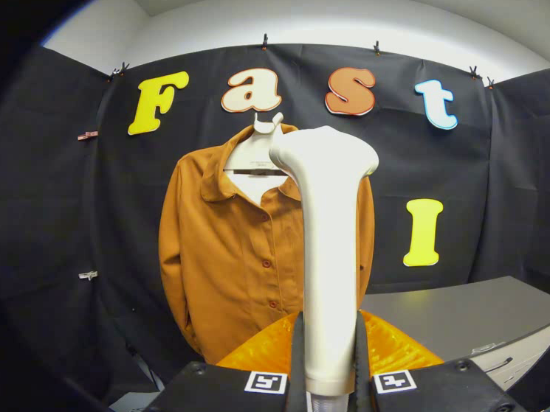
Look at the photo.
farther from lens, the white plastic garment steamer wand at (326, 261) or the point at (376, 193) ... The point at (376, 193)
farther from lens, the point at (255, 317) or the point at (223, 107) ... The point at (223, 107)
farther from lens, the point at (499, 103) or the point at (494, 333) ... The point at (499, 103)
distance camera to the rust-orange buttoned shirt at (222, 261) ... 45.0 centimeters
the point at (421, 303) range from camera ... 43.6 centimeters
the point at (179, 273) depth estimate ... 45.7 centimeters
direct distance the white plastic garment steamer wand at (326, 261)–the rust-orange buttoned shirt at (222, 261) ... 36.5 centimeters
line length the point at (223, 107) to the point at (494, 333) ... 112.0 centimeters
